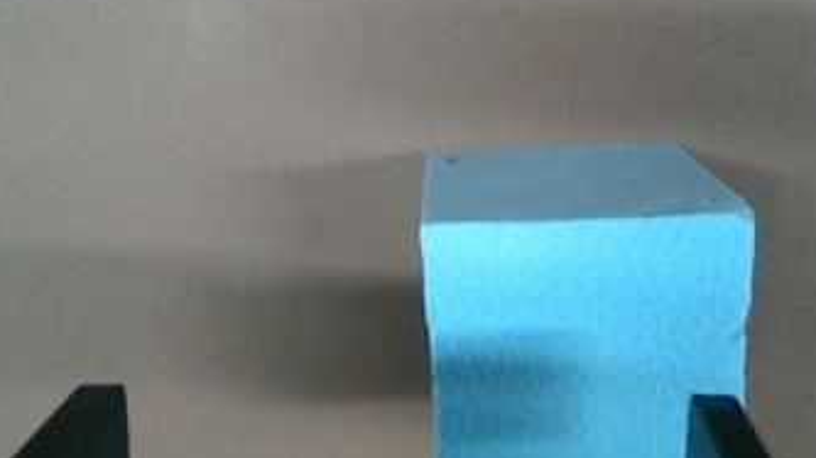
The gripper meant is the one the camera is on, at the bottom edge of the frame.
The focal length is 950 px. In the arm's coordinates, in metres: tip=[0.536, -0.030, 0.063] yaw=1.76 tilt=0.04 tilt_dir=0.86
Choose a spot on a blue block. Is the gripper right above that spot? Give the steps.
Blue block: at (584, 326)
Where the gripper would land: (420, 316)
Offset right in the image ≈ 0.032 m
Offset up in the image ≈ 0.021 m
Image right, in the arm's axes = (cos(yaw), sin(yaw)) = (cos(1.76), sin(1.76)) = (-0.188, 0.982)
Image up, in the arm's axes = (-sin(yaw), cos(yaw)) = (-0.982, -0.188)
Move = offset right · image right + offset up · image up = 0.032 · (-0.188, 0.982) + 0.021 · (-0.982, -0.188) = (-0.027, 0.027) m
Goal = tip + move = (0.536, -0.030) + (-0.027, 0.027) = (0.509, -0.003) m
Distance to move = √((-0.027)² + 0.027²) = 0.038 m
Lined up (within 0.02 m)? 0.038 ≥ 0.02, so no
